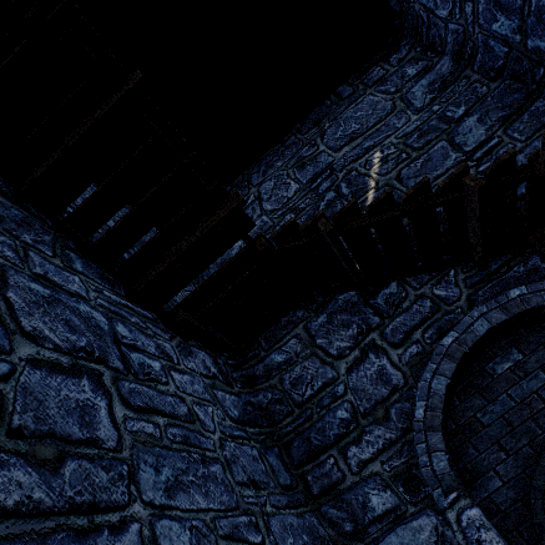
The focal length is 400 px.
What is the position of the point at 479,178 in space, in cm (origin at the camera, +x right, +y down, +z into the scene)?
(194, -86, 381)

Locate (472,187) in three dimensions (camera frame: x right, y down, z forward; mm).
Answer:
(1888, -787, 3838)

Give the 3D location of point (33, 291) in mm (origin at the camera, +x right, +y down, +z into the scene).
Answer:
(-1954, 165, 3268)

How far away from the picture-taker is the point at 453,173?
4.08 metres

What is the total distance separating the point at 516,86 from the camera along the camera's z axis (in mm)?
6019

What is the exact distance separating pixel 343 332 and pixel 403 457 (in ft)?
5.79

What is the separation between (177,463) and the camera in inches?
125

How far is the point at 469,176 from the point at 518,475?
3.33 metres

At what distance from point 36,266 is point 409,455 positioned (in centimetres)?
435

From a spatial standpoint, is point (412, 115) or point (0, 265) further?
point (412, 115)

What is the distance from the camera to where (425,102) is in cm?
681

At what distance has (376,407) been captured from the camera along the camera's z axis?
4862 millimetres

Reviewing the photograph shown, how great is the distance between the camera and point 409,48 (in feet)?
24.6

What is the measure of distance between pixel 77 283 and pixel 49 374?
1426mm

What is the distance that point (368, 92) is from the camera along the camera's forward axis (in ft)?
24.8

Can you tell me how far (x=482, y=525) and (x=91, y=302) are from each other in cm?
441

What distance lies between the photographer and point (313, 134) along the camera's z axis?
7736mm

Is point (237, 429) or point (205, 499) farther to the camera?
point (237, 429)

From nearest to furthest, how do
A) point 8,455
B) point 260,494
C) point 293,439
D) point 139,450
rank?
point 8,455 → point 139,450 → point 260,494 → point 293,439

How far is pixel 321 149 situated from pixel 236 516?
613 centimetres

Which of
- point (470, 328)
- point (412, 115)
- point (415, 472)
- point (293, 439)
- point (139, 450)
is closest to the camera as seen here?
point (139, 450)

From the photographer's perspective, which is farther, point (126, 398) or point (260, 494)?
point (260, 494)

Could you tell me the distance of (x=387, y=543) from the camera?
13.5ft
